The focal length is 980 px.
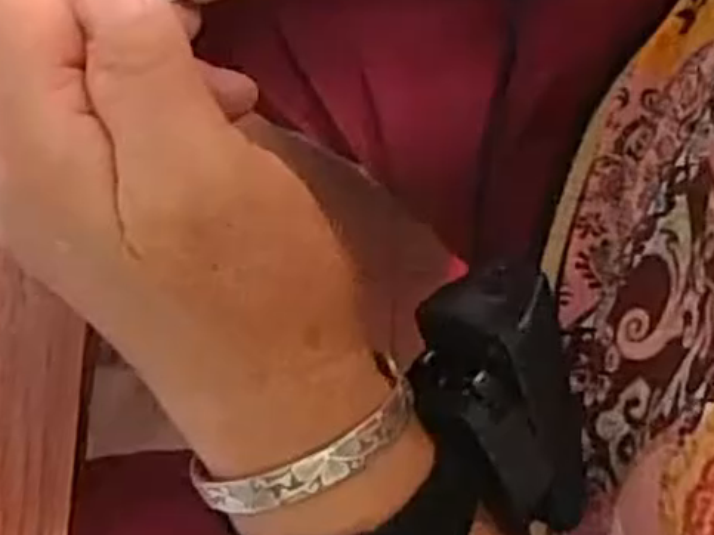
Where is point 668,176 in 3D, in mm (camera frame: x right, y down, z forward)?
(87, -26, 275)

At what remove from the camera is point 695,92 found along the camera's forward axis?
26.6 centimetres

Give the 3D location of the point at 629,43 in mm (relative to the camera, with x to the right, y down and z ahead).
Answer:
(115, -96, 410)

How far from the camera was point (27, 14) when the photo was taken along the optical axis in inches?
7.86

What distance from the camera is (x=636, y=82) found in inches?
12.16

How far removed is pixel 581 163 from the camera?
35.2 centimetres

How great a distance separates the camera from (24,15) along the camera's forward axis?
0.20 meters

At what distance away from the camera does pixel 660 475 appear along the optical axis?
0.792ft

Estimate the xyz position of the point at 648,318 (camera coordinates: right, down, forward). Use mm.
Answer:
(82, 13, 280)

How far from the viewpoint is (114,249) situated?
187 mm

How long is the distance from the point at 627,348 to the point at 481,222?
0.17 metres

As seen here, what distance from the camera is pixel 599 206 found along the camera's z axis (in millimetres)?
311

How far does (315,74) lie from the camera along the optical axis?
456 millimetres
